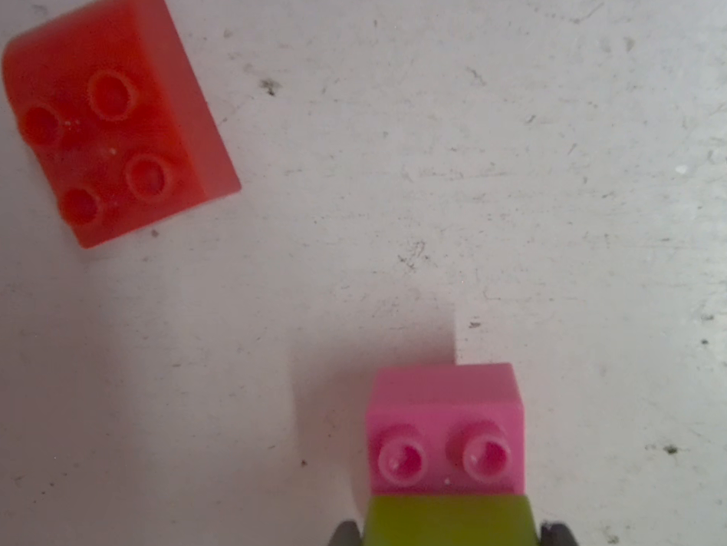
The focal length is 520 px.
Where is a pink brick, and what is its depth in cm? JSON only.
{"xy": [447, 417], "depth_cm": 9.5}
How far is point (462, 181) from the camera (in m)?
0.127
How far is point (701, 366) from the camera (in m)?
0.138
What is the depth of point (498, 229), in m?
0.130
